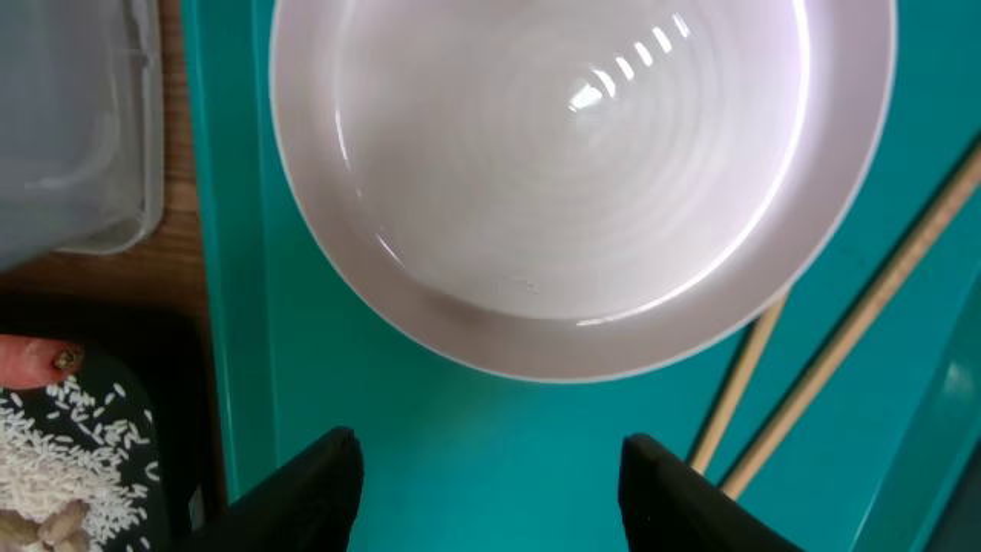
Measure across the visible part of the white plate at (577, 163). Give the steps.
Actual span ~ 18.0 cm
Edge pixels: (293, 190), (856, 190)
Span in pixels = 856 - 293 = 563 px
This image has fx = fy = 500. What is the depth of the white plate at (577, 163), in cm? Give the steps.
Distance = focal length * actual span / span in pixels = 500 * 18.0 / 563 = 16.0 cm
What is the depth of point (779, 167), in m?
0.168
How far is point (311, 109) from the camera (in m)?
0.160
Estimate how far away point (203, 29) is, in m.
0.154
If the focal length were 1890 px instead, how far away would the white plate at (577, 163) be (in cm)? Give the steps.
Distance = focal length * actual span / span in pixels = 1890 * 18.0 / 563 = 60.4 cm
